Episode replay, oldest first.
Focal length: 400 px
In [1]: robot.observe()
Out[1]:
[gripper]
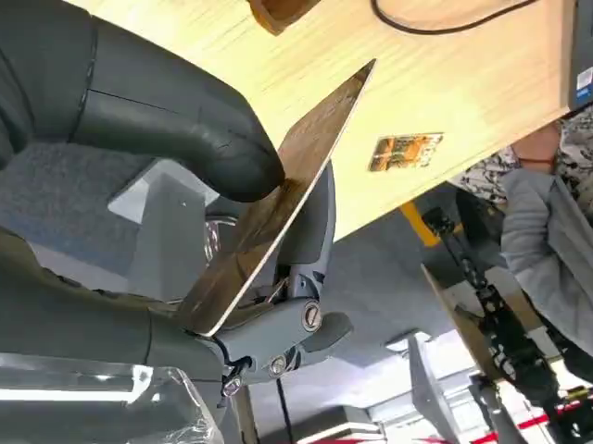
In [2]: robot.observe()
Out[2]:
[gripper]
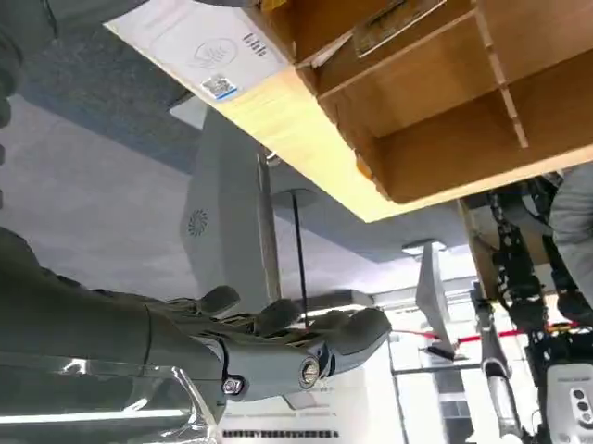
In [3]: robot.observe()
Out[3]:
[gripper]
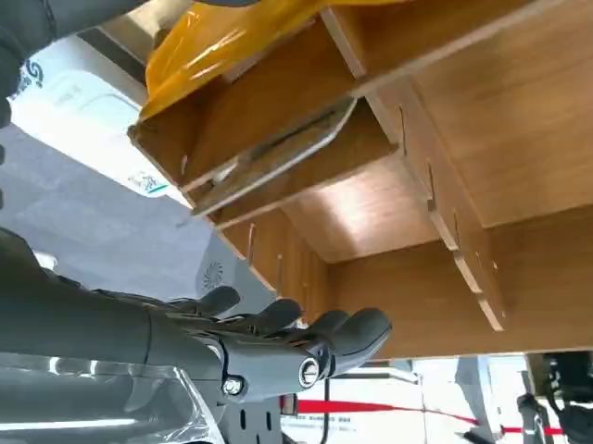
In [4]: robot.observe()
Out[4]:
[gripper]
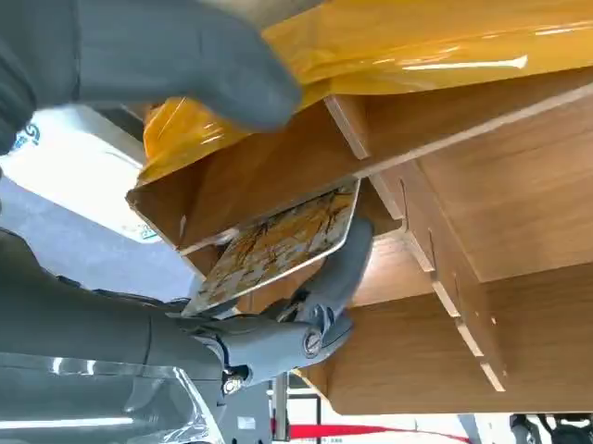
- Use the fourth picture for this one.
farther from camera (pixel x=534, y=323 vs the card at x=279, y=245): pixel x=534, y=323
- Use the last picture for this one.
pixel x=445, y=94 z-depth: 0.12m
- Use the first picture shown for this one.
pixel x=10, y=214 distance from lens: 1.33m
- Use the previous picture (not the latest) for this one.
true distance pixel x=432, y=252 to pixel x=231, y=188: 0.13m
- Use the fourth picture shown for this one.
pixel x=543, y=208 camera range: 0.17m
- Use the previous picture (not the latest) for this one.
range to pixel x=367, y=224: 0.23m
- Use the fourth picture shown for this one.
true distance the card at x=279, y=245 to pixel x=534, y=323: 0.13m
